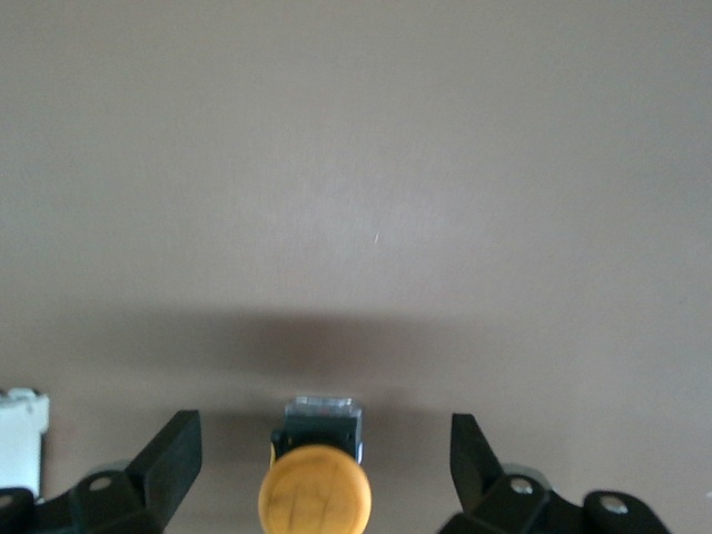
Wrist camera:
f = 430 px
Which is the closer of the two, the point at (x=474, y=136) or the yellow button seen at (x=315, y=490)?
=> the yellow button seen at (x=315, y=490)
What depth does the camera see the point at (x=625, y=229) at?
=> 23.3 centimeters
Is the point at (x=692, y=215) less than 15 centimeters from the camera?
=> no
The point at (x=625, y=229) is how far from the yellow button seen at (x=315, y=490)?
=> 20.7 centimeters
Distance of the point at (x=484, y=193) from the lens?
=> 23.0 centimeters
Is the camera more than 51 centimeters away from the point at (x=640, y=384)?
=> no
